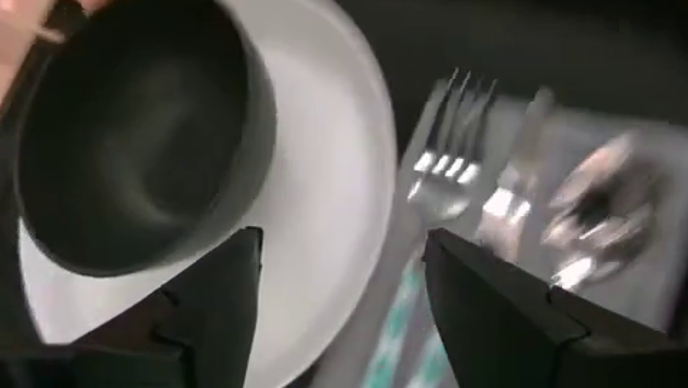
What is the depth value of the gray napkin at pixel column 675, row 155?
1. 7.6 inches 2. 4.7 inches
1.
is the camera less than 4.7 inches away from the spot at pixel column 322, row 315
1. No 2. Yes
1.
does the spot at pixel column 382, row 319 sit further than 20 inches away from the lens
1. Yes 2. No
2.
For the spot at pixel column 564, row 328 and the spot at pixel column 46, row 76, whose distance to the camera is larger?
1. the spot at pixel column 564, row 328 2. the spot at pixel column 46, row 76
2.
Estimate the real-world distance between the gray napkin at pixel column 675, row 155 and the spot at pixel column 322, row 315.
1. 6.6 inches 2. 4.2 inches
1.
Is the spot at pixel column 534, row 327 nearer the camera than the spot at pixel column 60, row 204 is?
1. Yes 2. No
1.
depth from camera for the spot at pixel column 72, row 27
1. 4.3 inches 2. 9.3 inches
2.
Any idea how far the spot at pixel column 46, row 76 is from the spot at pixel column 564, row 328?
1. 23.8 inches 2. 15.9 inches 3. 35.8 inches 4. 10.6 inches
4.
